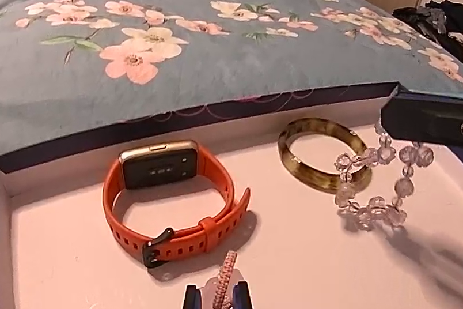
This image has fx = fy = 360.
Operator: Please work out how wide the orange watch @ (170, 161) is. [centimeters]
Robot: roughly 6.6 centimeters
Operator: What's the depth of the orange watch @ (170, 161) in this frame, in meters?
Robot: Approximately 0.183 meters.
